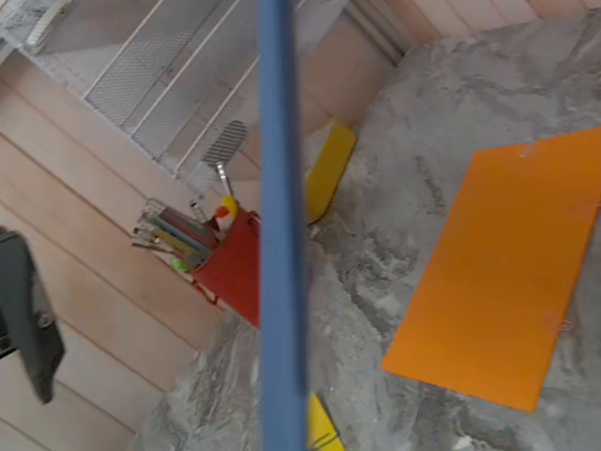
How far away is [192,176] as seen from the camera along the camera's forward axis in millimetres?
726

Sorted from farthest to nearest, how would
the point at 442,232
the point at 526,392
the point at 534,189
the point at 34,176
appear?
the point at 34,176
the point at 442,232
the point at 534,189
the point at 526,392

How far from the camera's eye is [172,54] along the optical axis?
2.369 feet

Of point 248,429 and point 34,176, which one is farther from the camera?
point 34,176

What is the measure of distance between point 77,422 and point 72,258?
21.5 centimetres

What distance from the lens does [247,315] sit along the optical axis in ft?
2.196

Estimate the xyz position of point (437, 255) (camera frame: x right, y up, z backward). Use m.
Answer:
(0.120, -0.022, -0.528)

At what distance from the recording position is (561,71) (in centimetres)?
54.4

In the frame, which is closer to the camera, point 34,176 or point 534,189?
point 534,189

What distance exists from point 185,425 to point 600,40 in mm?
598

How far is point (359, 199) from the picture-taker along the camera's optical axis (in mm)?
722

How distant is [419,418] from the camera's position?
0.440 m

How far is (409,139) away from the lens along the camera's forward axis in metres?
0.713

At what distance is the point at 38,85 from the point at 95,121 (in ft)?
0.265

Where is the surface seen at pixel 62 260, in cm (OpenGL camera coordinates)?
(-31.7, -4.0, -79.3)

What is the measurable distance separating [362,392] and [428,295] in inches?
3.64

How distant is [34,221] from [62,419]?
259mm

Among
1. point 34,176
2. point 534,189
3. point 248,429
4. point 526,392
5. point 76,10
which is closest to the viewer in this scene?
point 526,392

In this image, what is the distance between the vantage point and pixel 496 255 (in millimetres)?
468

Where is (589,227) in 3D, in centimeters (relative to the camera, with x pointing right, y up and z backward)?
(20.0, 0.1, -41.1)

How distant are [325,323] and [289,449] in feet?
1.715

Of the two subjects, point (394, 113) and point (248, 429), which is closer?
point (248, 429)

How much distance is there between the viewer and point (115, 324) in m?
0.830
